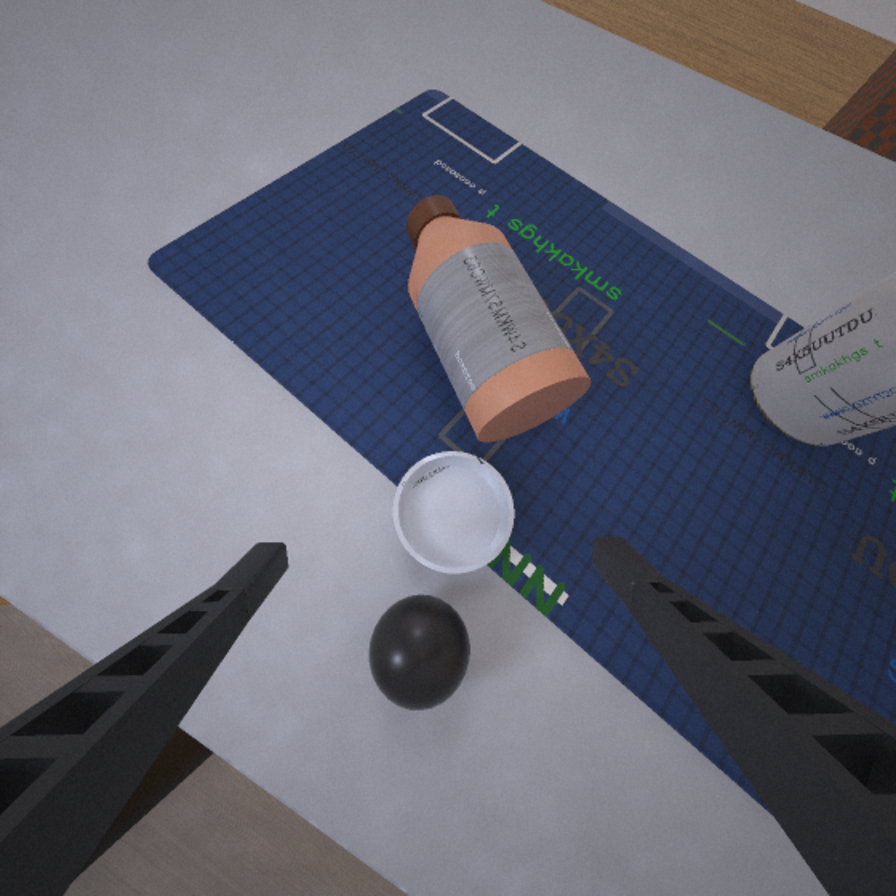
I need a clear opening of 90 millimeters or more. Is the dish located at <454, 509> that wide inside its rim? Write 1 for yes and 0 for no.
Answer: 0
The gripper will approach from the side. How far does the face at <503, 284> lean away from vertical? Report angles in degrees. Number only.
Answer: 87
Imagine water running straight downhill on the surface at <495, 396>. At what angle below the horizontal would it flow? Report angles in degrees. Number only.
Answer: 49
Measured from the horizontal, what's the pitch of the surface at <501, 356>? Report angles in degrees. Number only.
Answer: 29
